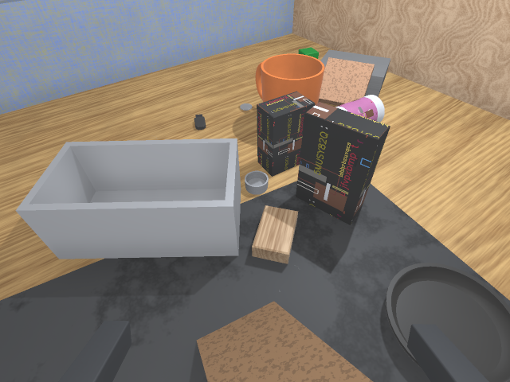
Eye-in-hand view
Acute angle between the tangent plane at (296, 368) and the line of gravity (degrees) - 45 deg
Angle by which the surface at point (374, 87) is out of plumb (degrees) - 0 deg
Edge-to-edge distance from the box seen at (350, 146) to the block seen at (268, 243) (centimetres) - 3.3 cm
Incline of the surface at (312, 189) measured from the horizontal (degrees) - 90 deg
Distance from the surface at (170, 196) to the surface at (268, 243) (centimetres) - 14.3 cm
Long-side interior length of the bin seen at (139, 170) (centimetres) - 17.6 cm
